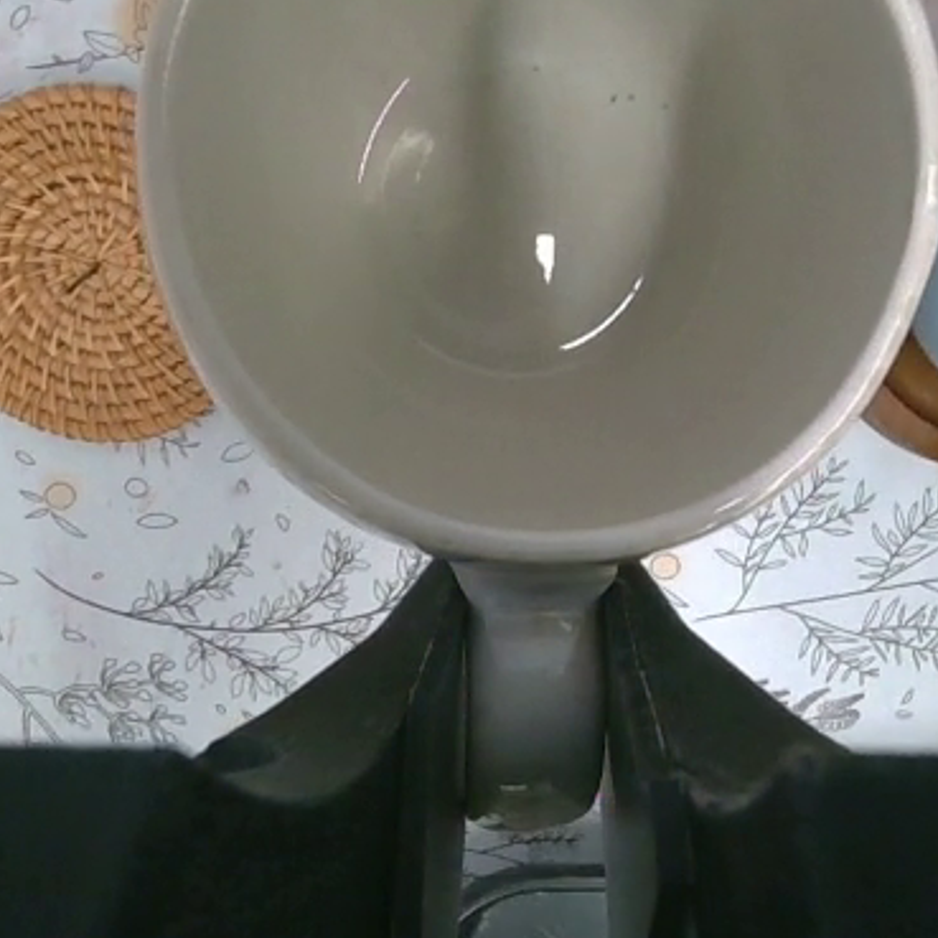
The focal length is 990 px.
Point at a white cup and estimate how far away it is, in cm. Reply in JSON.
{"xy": [540, 123], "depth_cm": 13.6}
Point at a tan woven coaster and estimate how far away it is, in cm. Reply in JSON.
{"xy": [41, 306], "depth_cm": 27.2}
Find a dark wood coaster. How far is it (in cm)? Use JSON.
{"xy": [918, 407], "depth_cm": 27.7}
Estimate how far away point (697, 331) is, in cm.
13.2
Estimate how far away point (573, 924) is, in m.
0.299
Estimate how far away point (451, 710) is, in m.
0.085
